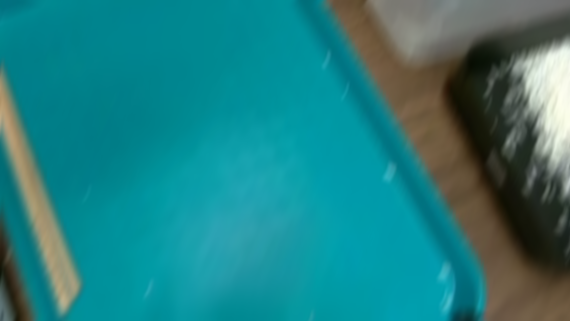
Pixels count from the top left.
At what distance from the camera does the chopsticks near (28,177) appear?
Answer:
about 0.332 m
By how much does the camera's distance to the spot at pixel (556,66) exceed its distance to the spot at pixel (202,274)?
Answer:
about 0.084 m
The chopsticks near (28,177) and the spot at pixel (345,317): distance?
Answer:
about 0.263 m
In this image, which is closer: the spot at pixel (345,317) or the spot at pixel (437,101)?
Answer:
the spot at pixel (345,317)
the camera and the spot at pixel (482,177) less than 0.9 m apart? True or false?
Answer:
true
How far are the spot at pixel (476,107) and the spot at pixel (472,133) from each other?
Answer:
about 0.022 m
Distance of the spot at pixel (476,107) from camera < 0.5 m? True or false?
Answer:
true
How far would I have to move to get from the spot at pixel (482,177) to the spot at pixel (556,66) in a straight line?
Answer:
about 0.121 m
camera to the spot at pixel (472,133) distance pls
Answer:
about 0.381 m
